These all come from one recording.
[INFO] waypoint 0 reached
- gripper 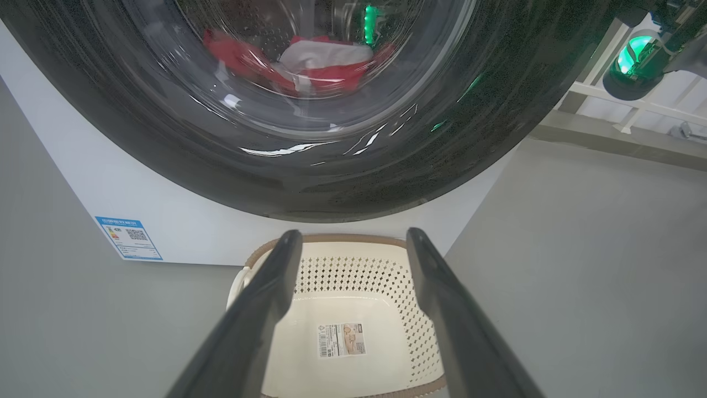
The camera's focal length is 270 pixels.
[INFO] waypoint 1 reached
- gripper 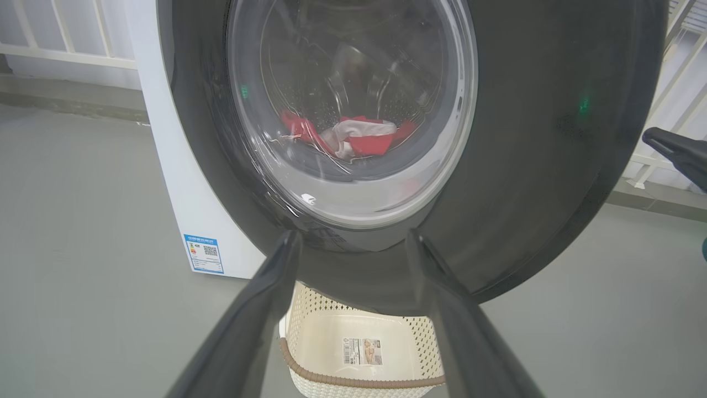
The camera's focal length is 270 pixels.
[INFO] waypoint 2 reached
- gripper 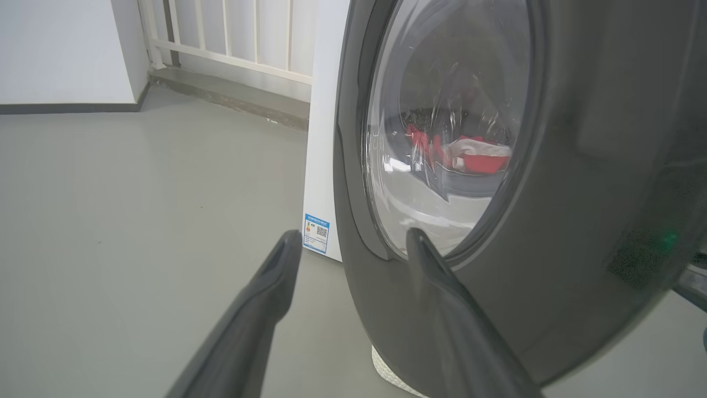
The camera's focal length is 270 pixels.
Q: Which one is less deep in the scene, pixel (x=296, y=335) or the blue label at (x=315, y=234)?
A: Pixel (x=296, y=335), by the look of it.
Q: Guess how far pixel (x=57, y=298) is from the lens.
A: I'd say 551 millimetres.
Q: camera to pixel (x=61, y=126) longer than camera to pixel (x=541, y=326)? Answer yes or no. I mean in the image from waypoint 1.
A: Yes
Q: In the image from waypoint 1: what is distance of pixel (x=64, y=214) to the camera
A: 731 millimetres, roughly.
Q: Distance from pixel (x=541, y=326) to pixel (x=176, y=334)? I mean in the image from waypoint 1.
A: Around 873 millimetres, point to point.
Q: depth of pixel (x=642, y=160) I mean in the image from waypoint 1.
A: Its depth is about 1384 millimetres.
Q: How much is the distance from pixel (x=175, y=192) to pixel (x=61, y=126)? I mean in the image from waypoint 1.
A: approx 1189 millimetres
